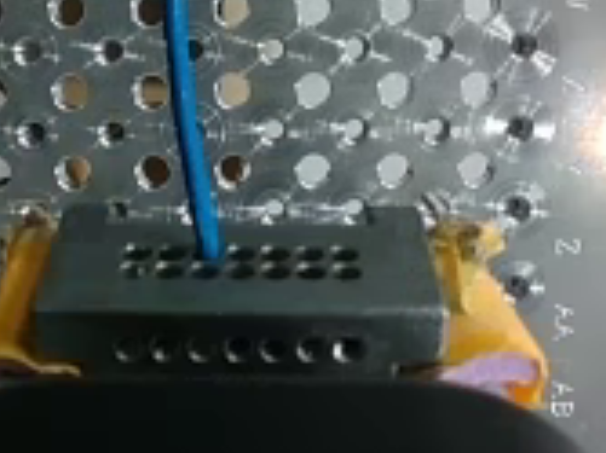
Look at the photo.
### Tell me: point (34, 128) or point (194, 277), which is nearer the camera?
point (194, 277)

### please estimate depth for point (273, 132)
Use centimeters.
28.1 cm

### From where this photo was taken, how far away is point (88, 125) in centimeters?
27.9 cm

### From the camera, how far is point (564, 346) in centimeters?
29.3 cm

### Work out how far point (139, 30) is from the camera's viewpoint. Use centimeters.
27.4 cm

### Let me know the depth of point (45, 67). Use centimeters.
27.5 cm

